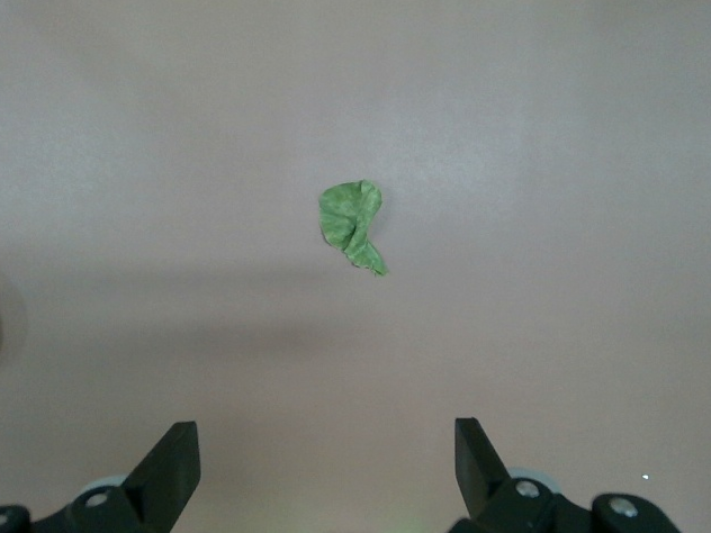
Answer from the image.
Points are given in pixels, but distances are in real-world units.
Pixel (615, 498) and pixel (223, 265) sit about 60 cm from each other.
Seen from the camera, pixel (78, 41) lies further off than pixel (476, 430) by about 46 cm.
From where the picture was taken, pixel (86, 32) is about 59 cm away.
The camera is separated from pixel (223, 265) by 64 cm.
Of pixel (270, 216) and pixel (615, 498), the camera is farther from pixel (270, 216).
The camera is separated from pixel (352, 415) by 67 cm.
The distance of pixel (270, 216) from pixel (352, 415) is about 32 cm.
